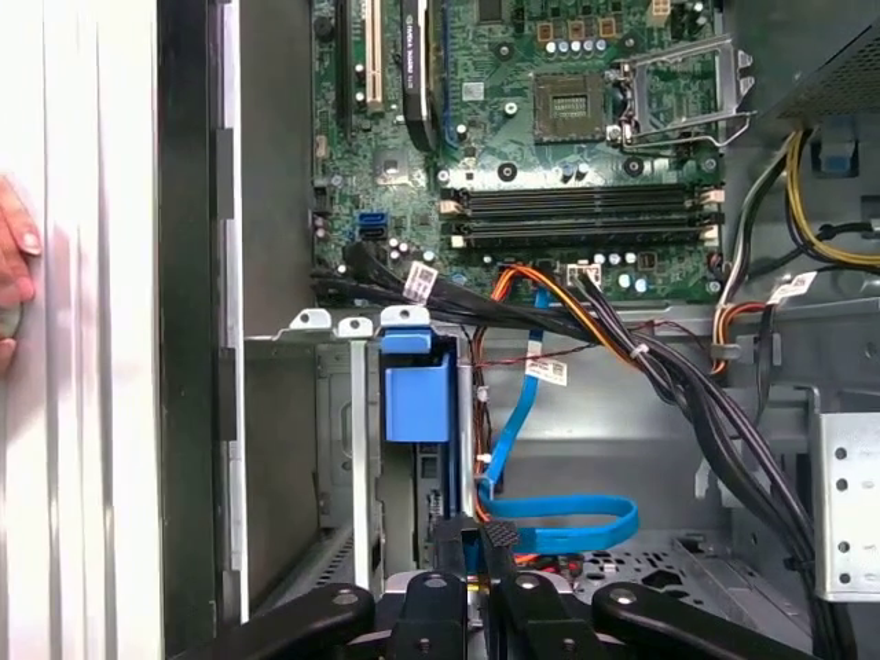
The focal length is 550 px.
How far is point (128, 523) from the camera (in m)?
0.37
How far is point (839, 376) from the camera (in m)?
0.22
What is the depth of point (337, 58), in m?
0.34
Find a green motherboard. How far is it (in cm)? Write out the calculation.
Pixel: (524, 99)
Opposite edges: (315, 151), (718, 151)
Apparent span = 718 - 315 = 403 px
True span ≈ 24.3 cm
Distance = focal length × true span / apparent span = 550 × 24.3 / 403 = 33.2 cm
